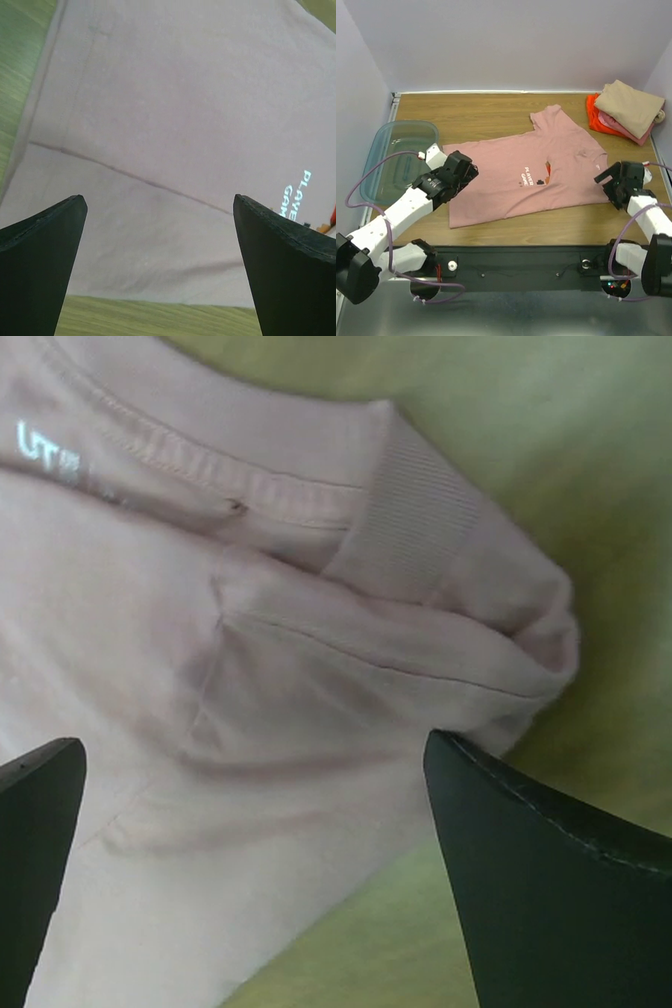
With 52 mm more along my pointing direction, would I still be short of the ribbed collar at (400, 502)?
Nope.
After a 200 mm push forward along its pointing axis, is the end effector still shy of the white neck label at (37, 441)?
Nope.
How should I move, left or right, to get my gripper in line with the ribbed collar at (400, 502)? Tell me briefly.
Right!
